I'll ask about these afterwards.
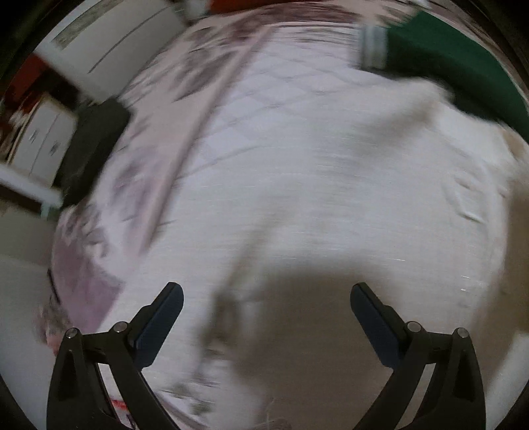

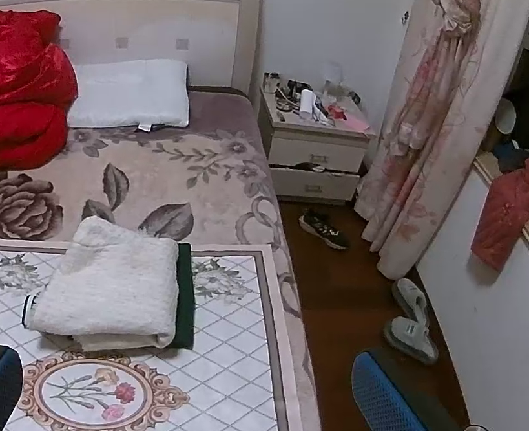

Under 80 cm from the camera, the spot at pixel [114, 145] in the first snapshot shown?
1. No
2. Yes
2
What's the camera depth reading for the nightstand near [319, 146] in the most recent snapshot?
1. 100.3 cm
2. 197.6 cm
2
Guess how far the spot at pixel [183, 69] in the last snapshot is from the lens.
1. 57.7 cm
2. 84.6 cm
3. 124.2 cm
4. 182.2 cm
4
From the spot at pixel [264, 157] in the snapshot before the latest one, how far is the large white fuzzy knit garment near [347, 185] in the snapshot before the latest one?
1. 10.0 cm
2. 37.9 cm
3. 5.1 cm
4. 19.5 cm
1
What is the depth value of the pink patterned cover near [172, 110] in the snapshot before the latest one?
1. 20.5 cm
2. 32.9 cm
2
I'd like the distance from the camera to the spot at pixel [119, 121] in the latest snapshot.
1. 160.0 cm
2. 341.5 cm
1
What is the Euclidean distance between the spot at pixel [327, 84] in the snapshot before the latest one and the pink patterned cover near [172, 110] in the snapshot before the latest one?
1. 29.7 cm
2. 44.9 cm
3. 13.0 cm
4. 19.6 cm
1
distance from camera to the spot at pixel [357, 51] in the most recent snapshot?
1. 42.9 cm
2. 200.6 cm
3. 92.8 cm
2
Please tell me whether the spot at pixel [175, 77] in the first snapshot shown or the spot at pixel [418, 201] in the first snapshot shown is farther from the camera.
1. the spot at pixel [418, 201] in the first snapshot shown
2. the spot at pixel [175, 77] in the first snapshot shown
2
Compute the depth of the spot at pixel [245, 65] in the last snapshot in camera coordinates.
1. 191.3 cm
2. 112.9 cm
1
